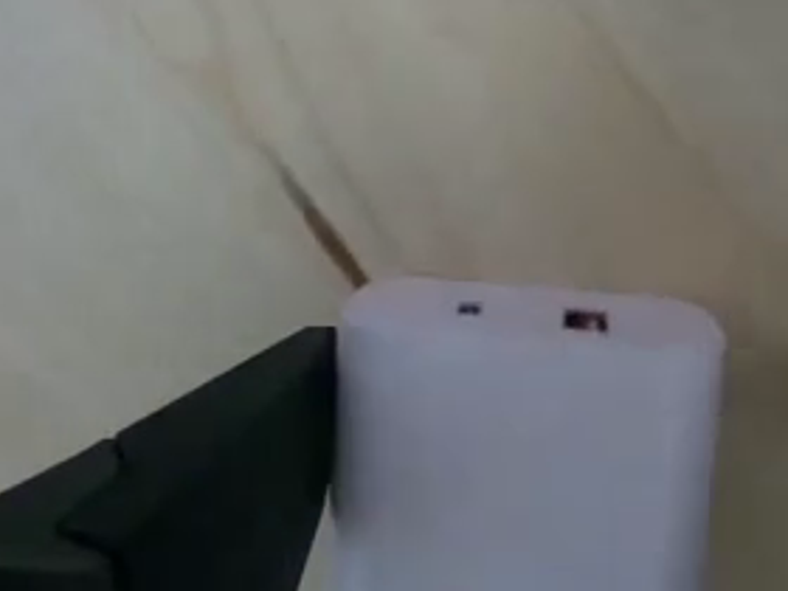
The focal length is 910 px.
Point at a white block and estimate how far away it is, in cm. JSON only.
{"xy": [527, 471], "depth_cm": 9.6}
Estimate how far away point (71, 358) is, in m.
0.125
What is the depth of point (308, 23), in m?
0.114
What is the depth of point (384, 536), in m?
0.099
